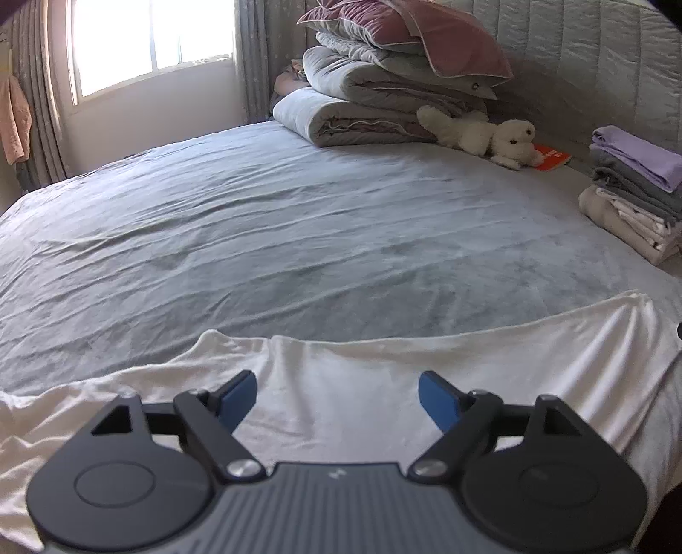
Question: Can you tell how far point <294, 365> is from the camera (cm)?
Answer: around 22.0 centimeters

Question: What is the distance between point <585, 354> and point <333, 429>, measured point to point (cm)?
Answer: around 21.5 centimeters

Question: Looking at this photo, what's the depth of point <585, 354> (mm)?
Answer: around 206 millimeters

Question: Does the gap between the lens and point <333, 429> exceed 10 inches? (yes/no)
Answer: no

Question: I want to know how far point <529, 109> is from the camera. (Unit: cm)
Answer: around 75.1 centimeters

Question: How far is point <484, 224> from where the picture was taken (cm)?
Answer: around 40.3 centimeters

